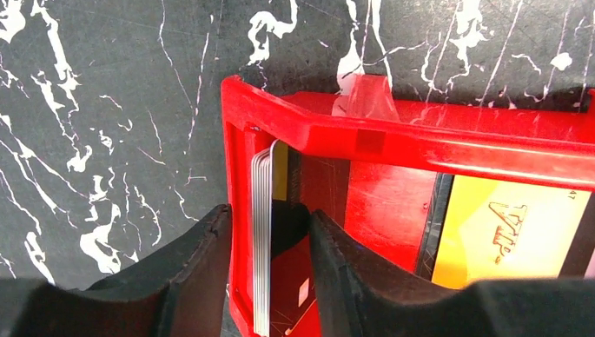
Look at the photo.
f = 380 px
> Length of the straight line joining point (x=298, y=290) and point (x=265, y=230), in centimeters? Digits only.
3.6
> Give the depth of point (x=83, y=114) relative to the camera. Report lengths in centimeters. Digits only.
19.3
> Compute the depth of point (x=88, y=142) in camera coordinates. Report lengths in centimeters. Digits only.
20.0
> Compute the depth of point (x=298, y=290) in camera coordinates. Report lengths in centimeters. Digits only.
14.7
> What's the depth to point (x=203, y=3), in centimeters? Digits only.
16.2
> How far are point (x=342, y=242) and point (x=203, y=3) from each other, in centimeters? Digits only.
12.1
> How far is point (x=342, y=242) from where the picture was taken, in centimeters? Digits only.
10.5
